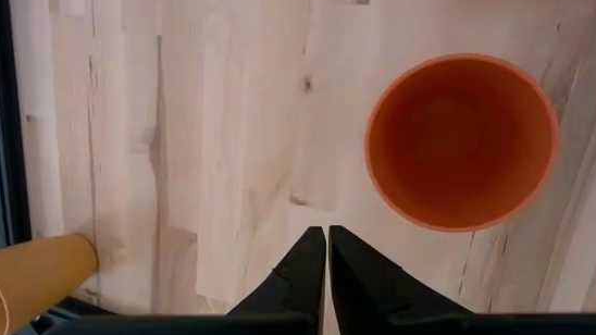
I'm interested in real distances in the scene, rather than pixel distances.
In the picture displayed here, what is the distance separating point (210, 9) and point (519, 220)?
28.4 centimetres

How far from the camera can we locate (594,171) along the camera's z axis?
0.227 metres

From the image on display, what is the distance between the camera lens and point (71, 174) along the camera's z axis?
0.372m

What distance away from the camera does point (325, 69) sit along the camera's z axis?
270 mm

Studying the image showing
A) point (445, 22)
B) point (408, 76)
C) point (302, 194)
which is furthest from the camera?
point (302, 194)

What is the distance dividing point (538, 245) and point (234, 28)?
0.915ft

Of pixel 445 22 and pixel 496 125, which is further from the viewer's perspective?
pixel 445 22

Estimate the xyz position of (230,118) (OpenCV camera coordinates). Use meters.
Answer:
(-0.058, -0.042, 0.301)

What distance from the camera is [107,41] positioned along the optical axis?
327mm

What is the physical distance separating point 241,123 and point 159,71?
0.301 feet

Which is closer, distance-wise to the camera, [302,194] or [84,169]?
[302,194]

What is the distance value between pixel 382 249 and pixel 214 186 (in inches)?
6.12

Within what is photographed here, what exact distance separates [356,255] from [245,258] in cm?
25.5

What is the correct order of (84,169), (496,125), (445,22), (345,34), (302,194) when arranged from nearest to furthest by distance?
(496,125), (445,22), (345,34), (302,194), (84,169)

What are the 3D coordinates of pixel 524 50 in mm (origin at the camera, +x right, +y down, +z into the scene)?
(145, -75, 228)

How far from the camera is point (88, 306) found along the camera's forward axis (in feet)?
1.305

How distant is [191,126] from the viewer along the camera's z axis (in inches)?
12.39

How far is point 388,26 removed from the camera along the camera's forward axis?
25.1 cm

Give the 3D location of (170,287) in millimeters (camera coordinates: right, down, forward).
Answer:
(-132, 124, 356)

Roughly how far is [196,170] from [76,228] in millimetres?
178

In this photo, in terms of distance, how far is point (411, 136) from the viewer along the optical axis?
255 millimetres

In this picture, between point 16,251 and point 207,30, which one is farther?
point 16,251

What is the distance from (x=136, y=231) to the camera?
357 millimetres
